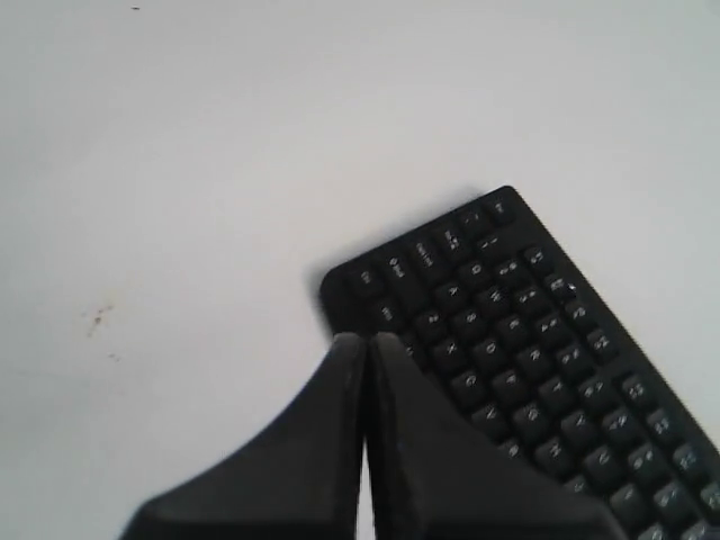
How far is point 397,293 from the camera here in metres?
0.313

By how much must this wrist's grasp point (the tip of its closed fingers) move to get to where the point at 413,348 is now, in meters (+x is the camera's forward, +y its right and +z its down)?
(0.178, 0.028, 0.020)

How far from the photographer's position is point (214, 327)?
0.318 meters

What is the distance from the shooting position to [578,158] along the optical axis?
39.2cm

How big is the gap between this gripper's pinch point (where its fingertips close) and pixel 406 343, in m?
0.182

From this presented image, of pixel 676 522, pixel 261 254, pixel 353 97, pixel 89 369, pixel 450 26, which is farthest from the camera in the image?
pixel 450 26

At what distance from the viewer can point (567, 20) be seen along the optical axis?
46.1 cm

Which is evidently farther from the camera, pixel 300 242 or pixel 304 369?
pixel 300 242

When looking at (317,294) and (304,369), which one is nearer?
(304,369)

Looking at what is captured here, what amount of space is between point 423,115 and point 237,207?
15.0 centimetres

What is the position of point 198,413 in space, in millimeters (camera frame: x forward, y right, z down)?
(296, -85, 88)

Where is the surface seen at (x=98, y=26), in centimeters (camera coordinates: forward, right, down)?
(43.0, -20.0, -17.0)

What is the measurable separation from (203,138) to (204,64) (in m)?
0.070

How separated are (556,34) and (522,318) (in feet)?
0.869

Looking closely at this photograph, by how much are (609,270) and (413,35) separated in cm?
23.4

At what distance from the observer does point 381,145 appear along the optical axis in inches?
15.28

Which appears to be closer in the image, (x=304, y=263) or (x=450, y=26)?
(x=304, y=263)

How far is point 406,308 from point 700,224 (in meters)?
0.213

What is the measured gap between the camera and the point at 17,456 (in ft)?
0.924

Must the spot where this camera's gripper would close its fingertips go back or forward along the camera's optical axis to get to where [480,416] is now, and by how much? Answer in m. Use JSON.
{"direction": "forward", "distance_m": 0.162}

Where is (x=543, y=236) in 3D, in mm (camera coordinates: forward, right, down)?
(336, 111, -7)

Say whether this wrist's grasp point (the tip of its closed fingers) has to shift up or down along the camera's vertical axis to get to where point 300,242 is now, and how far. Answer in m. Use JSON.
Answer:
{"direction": "up", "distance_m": 0.037}

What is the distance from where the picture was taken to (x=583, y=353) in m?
0.299

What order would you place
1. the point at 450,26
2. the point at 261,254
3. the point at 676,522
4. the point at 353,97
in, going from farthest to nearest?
the point at 450,26
the point at 353,97
the point at 261,254
the point at 676,522

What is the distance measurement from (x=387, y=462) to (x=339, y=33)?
0.418 metres

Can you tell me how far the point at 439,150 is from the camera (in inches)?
15.30

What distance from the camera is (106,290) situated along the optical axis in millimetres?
326
